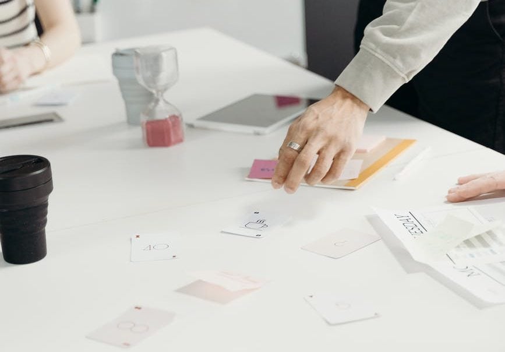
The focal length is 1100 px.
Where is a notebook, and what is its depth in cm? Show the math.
Pixel: (368, 162)
Edge pixels: (248, 180), (415, 141)
Span in pixels = √((415 − 248)² + (180 − 141)²) = 171 px
True span ≈ 23.7 cm
Depth = focal length × true span / span in pixels = 1100 × 23.7 / 171 = 152.5 cm
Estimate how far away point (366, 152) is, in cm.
155.1
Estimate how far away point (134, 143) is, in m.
1.673
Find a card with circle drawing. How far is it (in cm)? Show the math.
Pixel: (133, 327)
Edge pixels: (87, 337), (173, 313)
Span in pixels = √((173 − 87)² + (337 − 313)²) = 89 px
True span ≈ 9.4 cm
Depth = focal length × true span / span in pixels = 1100 × 9.4 / 89 = 116.2 cm
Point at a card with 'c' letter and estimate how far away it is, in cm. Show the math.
Pixel: (341, 243)
Edge pixels: (302, 249), (380, 237)
Span in pixels = √((380 − 302)² + (249 − 237)²) = 79 px
True span ≈ 9.1 cm
Depth = focal length × true span / span in pixels = 1100 × 9.1 / 79 = 126.7 cm
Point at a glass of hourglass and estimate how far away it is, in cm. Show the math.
Pixel: (159, 83)
Edge pixels: (154, 46), (165, 145)
Span in pixels = √((165 − 154)² + (145 − 46)²) = 100 px
True span ≈ 14.8 cm
Depth = focal length × true span / span in pixels = 1100 × 14.8 / 100 = 162.8 cm
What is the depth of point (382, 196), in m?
1.412
